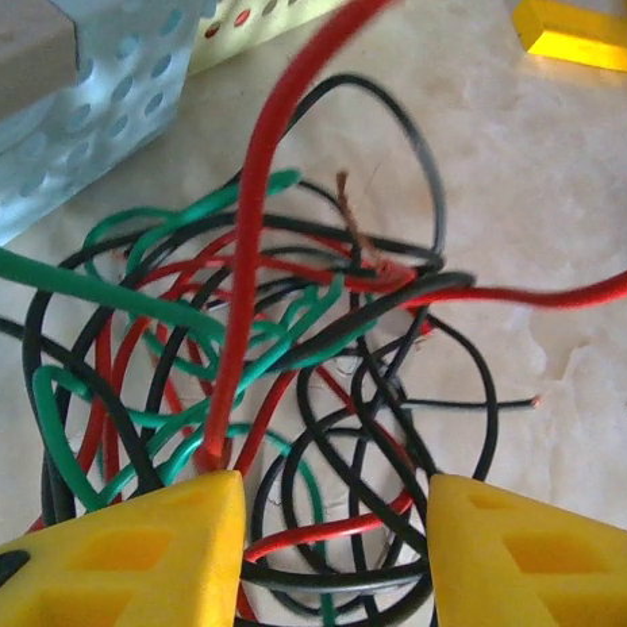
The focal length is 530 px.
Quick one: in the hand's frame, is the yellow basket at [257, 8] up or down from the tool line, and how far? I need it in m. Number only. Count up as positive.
0.085
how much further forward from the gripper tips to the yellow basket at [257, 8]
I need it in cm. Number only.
15.4
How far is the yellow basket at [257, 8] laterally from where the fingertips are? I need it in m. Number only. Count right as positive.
-0.029
